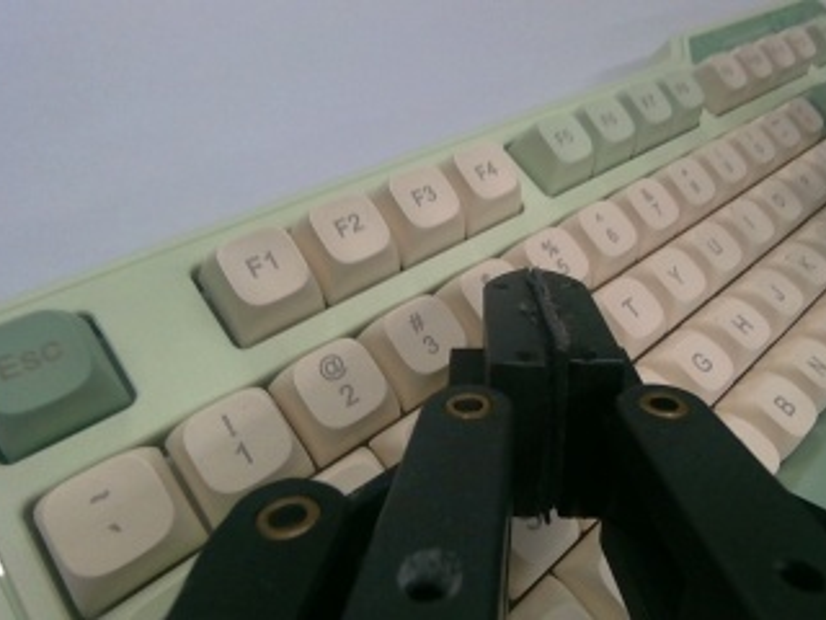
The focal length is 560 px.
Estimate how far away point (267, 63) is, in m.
0.193
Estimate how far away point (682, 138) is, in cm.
17.7
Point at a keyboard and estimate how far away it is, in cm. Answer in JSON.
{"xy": [752, 213], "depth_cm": 16.1}
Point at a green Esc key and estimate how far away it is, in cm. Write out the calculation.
Pixel: (45, 381)
Endpoints: (15, 322), (69, 433)
Apparent size = √((69 - 15)² + (433 - 322)²) = 123 px
True size ≈ 1.9 cm
Distance = focal length × true size / apparent size = 560 × 1.9 / 123 = 8.7 cm
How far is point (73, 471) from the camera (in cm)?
8.5
